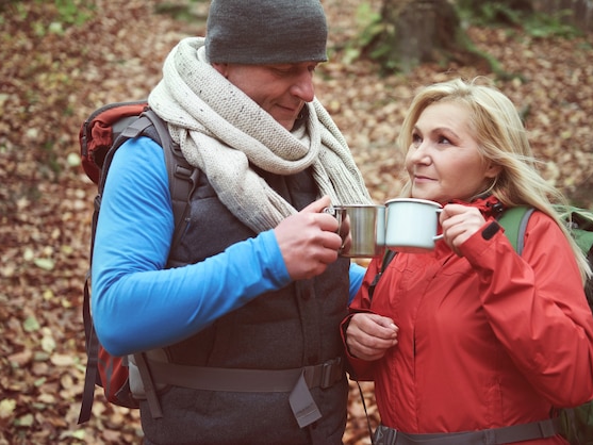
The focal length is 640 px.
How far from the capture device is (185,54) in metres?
2.36

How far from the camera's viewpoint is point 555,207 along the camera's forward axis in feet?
8.27

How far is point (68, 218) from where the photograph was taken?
7014 mm

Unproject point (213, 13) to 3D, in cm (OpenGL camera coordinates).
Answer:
(-30, 74, -230)

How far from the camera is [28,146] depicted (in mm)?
7799

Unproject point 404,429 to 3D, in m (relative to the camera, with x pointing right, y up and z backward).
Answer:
(0.39, -0.75, -2.32)

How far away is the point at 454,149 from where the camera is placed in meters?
2.43

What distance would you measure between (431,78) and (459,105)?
26.3 feet

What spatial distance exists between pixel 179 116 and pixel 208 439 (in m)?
1.11

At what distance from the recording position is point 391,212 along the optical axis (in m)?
2.19

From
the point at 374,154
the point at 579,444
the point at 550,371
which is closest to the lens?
the point at 550,371

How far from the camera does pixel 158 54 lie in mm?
11260

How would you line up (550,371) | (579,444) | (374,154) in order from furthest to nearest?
1. (374,154)
2. (579,444)
3. (550,371)

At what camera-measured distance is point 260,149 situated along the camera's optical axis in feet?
7.31

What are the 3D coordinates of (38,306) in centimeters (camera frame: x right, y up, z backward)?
(-228, -74, -572)

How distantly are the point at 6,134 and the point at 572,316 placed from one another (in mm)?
7391

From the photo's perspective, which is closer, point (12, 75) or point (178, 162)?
point (178, 162)

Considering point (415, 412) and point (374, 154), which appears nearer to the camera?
point (415, 412)

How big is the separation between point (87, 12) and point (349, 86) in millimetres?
5373

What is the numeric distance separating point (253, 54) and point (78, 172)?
609 centimetres

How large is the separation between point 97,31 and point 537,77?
7557mm

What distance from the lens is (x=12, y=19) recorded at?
419 inches
